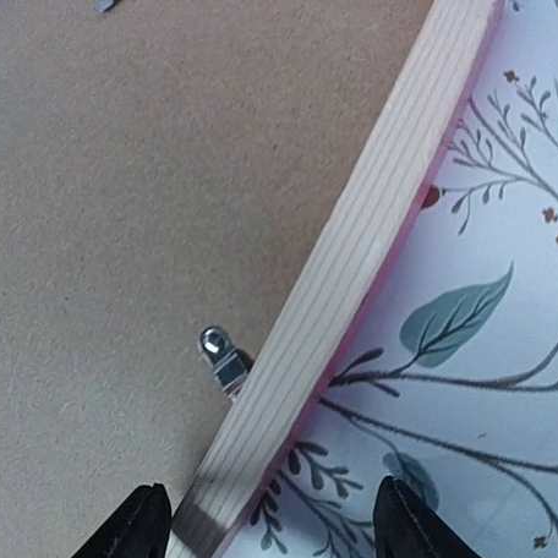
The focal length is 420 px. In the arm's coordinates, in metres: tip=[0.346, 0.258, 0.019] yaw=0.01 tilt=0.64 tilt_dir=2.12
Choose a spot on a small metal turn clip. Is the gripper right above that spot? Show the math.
Small metal turn clip: at (230, 364)
Spot straight below the gripper: (285, 487)
Error right in the picture ≈ -0.012 m
Error up in the picture ≈ 0.035 m
Picture right, in the arm's axes = (cos(yaw), sin(yaw)) = (cos(0.01), sin(0.01)) = (1.000, 0.010)
Picture up, in the arm's axes = (-sin(yaw), cos(yaw)) = (-0.010, 1.000)
Move = error right × picture right + error up × picture up = -0.012 × (1.000, 0.010) + 0.035 × (-0.010, 1.000) = (-0.012, 0.035) m
Target = tip + move = (0.346, 0.258) + (-0.012, 0.035) = (0.334, 0.293) m
Distance to move = √((-0.012)² + 0.035²) = 0.037 m
Lined up (within 0.02 m)? 0.037 ≥ 0.02, so no
